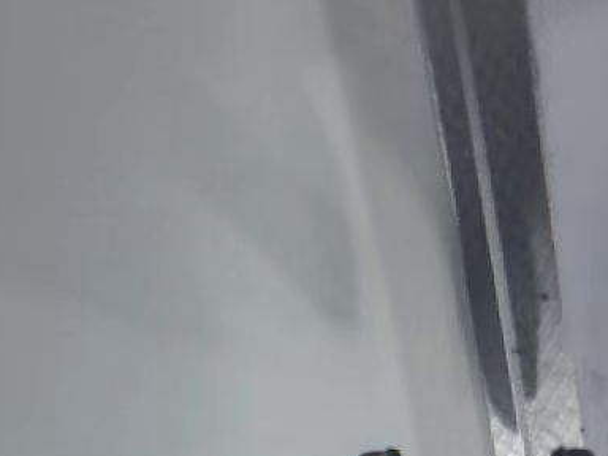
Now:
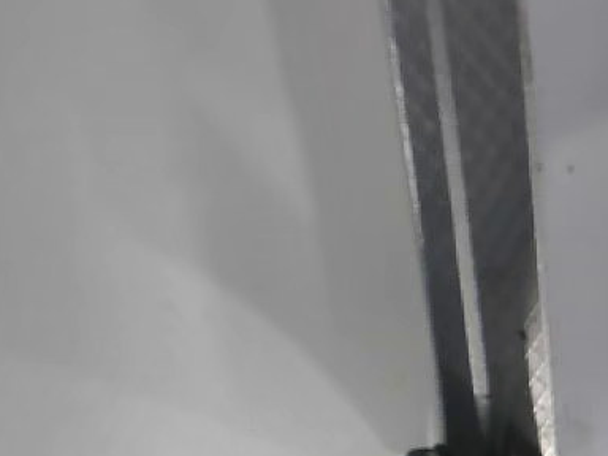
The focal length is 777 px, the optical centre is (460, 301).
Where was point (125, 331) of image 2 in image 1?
[227, 303]
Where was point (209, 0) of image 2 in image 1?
[302, 36]
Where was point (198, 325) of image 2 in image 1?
[285, 297]
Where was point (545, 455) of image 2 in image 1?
[571, 409]
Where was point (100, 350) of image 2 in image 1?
[207, 320]
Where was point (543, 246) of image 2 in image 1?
[565, 228]
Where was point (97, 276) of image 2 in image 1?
[207, 257]
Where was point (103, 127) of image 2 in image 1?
[218, 137]
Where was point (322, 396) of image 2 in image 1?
[384, 358]
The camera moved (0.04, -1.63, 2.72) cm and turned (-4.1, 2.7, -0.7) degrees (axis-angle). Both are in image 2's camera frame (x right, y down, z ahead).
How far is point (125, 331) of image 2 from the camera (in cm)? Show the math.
Same point in image 1: (227, 303)
Lens distortion: small
With the camera's turn undone = (227, 303) rotated by (4.1, -2.7, 0.7) degrees = (186, 244)
Disparity in y = 244 − 331 = -87 px
Pixels from centre = 244 − 301 = -57 px
Depth = (focal length × move down − pixels from centre × move ahead) / disparity = (777 × (-1.63) − (-57) × 2.72) / (-87) = (-1266.51 − (-155.04)) / (-87) = -1111.47 / (-87) = 12.8 cm
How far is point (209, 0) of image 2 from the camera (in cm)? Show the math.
Same point in image 1: (302, 36)
Lens distortion: small
With the camera's turn undone = (302, 36) rotated by (4.1, -2.7, 0.7) degrees = (262, -33)
Disparity in x = 262 − 209 = 53 px
Pixels from centre = 262 − 460 = -198 px
Depth = (focal length × move right − pixels from centre × move ahead) / disparity = (777 × 0.04 − (-198) × 2.72) / 53 = (31.08 − (-538.56)) / 53 = 569.64 / 53 = 10.7 cm
